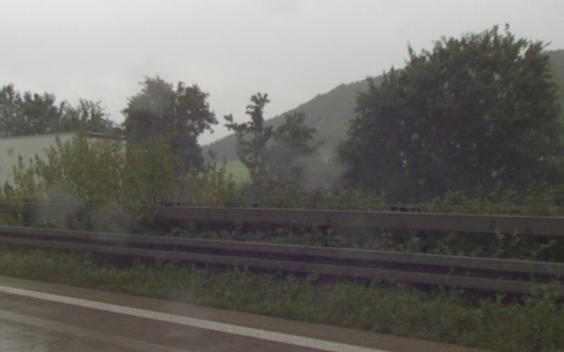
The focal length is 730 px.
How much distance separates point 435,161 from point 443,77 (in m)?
5.00

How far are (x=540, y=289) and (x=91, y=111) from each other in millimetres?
49533

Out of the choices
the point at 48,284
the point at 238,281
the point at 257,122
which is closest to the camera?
the point at 238,281

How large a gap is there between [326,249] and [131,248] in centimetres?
333

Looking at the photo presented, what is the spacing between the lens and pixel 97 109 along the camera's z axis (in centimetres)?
5356

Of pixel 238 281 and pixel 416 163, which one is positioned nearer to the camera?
pixel 238 281

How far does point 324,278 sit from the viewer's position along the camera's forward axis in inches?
327

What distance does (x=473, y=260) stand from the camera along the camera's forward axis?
7.41 meters

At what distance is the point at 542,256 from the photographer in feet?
23.2

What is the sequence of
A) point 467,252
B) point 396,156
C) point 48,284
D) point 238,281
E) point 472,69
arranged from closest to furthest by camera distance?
point 467,252, point 238,281, point 48,284, point 472,69, point 396,156

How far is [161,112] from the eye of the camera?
4470 cm

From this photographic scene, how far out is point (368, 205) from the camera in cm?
835

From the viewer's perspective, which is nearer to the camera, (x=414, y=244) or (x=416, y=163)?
(x=414, y=244)

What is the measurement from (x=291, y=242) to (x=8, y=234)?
23.2 ft

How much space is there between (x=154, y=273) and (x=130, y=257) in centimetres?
46

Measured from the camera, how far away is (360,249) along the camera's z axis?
8.45 meters

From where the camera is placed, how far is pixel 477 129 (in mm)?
31386

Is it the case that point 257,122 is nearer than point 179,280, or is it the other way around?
point 179,280

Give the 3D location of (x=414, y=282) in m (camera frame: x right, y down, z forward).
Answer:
(1.35, 1.05, 7.55)

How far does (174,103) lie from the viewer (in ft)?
148

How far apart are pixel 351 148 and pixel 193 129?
13.5 m

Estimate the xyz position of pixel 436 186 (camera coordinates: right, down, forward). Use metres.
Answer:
(7.46, 0.50, 35.82)

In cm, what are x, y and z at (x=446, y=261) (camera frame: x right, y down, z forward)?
(169, 85, 760)
